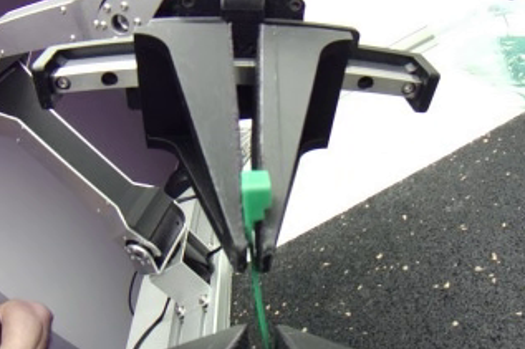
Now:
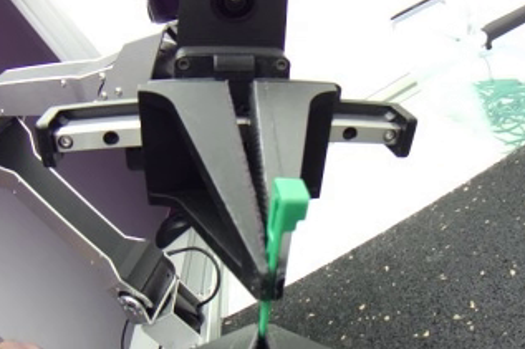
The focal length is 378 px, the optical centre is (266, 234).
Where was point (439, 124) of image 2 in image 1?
[458, 77]
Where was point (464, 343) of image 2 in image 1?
[486, 296]
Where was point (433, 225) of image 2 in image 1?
[452, 175]
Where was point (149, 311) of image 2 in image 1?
[158, 261]
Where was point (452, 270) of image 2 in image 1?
[473, 221]
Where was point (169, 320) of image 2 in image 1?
[178, 269]
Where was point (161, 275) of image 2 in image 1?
[170, 222]
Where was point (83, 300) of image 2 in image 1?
[90, 257]
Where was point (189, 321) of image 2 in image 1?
[199, 271]
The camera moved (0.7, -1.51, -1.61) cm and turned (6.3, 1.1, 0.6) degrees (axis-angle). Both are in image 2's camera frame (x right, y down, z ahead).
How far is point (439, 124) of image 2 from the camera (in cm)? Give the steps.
In image 1: (458, 77)
Lens distortion: too large to triangulate
Estimated depth ~ 55.7 cm
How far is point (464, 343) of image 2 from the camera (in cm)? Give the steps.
In image 1: (486, 296)
Lens distortion: too large to triangulate
Estimated depth ~ 28.1 cm
